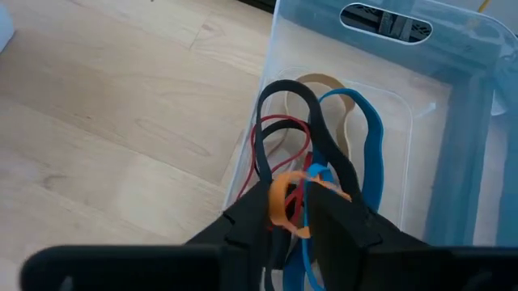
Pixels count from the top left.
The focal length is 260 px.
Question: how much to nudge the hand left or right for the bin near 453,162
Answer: right by 13.6 centimetres

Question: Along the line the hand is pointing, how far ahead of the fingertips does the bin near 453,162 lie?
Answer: 8.5 centimetres

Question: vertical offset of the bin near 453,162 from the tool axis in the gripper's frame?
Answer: down by 2.4 centimetres

